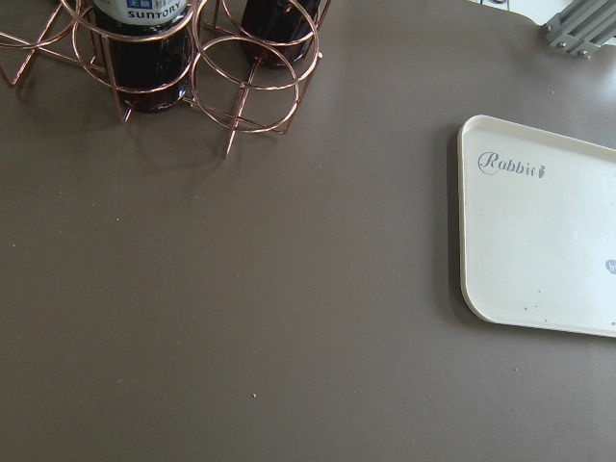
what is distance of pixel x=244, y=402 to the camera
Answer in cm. Pixel x=244, y=402 sits about 34.8 centimetres away.
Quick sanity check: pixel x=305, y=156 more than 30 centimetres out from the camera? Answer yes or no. Yes.
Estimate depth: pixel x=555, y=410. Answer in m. Pixel x=555, y=410 sits about 0.425 metres away.
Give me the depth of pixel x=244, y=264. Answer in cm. 37.7 centimetres or so.
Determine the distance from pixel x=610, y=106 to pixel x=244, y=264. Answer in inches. Looks like 20.1 inches.
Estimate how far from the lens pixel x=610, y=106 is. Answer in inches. Looks like 22.2 inches.
